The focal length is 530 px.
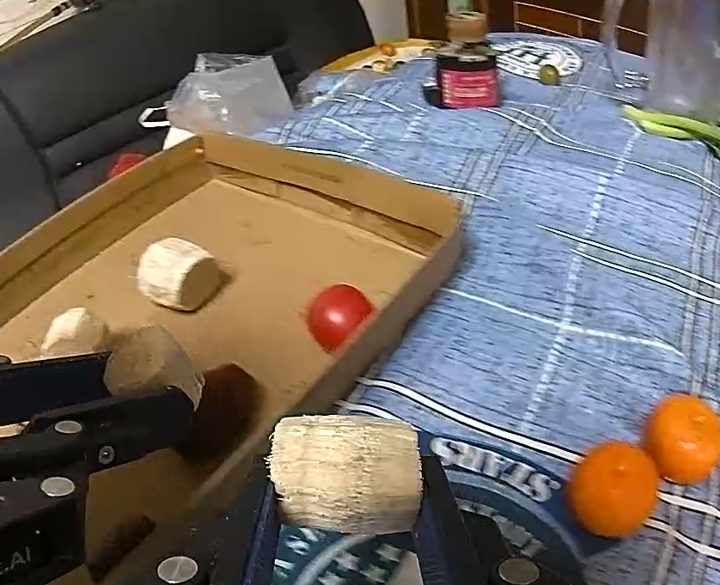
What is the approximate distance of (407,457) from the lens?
0.104 meters

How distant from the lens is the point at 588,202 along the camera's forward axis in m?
0.304

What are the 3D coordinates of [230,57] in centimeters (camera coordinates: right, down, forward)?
(-22.8, -42.9, 86.8)

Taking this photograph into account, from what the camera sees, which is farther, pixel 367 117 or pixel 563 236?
pixel 367 117

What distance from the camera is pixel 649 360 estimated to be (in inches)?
8.05

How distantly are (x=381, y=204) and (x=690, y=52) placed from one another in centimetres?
32.4

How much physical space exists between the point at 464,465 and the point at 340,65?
1124 millimetres

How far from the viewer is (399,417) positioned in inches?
8.10

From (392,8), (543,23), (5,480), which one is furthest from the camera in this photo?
(392,8)

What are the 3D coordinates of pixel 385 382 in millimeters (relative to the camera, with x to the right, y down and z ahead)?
(11, 38, 222)

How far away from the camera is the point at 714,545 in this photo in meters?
0.143

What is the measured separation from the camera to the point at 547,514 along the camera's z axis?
16.7 centimetres

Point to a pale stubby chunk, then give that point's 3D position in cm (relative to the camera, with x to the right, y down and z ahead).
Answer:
(344,470), at (-0.3, 3.6, 10.2)

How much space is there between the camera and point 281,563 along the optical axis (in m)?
0.162

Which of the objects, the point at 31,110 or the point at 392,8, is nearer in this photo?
the point at 31,110

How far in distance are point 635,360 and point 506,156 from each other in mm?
174

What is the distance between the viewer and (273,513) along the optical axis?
10.0 centimetres

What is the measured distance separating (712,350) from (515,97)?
0.325m
